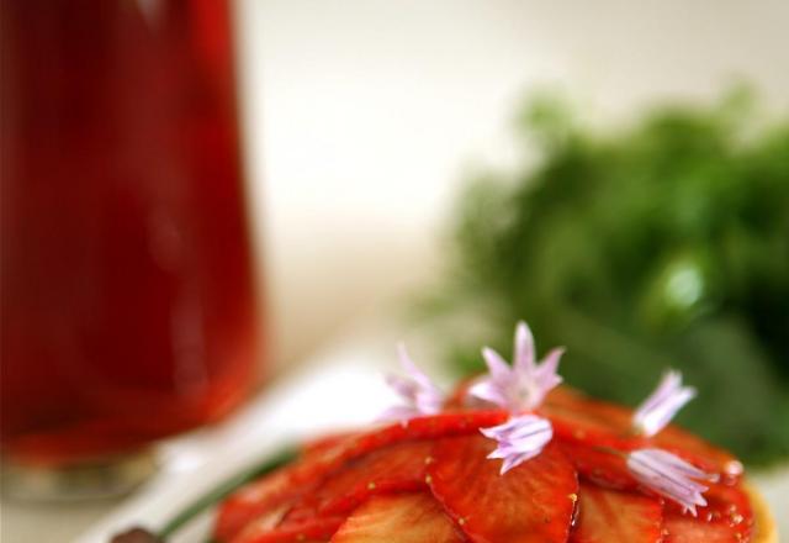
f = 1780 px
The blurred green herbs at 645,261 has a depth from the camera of 42cm.
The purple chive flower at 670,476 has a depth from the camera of 25cm.
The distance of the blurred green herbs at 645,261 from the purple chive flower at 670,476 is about 17cm.
